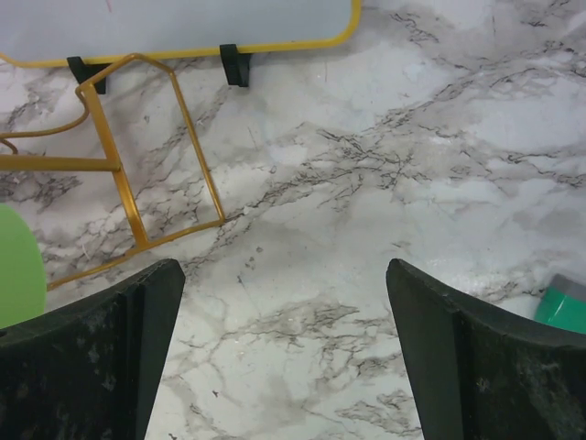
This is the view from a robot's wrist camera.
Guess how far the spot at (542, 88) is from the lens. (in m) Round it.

0.25

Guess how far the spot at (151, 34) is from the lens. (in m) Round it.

0.29

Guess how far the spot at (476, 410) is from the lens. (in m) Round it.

0.08

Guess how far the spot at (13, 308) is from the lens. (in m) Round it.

0.16

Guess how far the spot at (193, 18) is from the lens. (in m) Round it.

0.27

